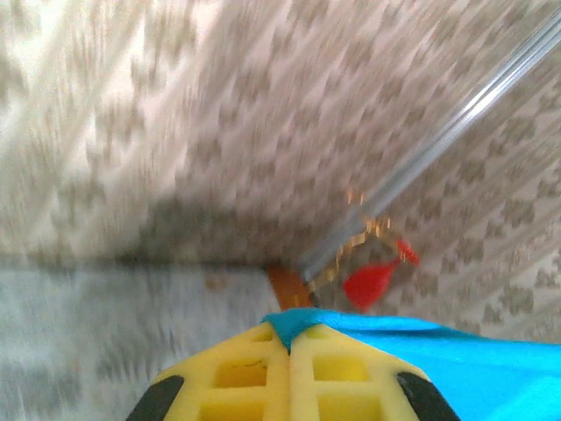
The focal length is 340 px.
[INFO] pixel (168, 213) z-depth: 62.9 cm
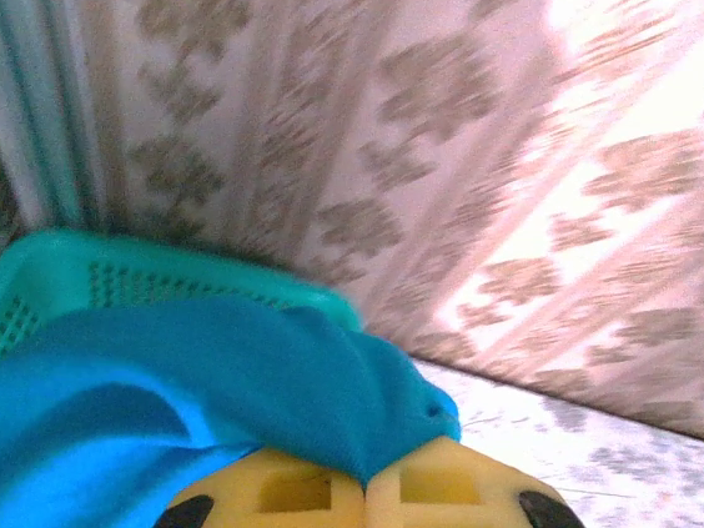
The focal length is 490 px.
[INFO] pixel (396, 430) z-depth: 8.0 cm
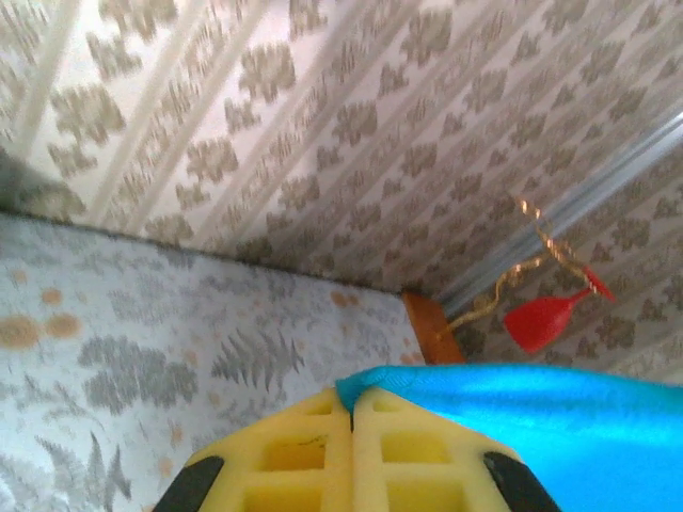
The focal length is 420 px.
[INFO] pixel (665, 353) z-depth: 73.2 cm
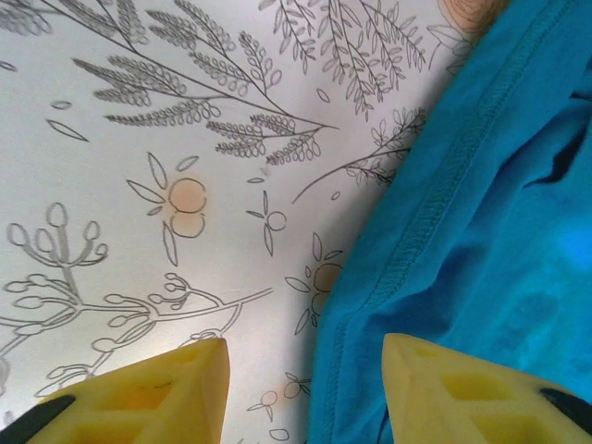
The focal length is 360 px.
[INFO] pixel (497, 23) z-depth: 13.6 cm
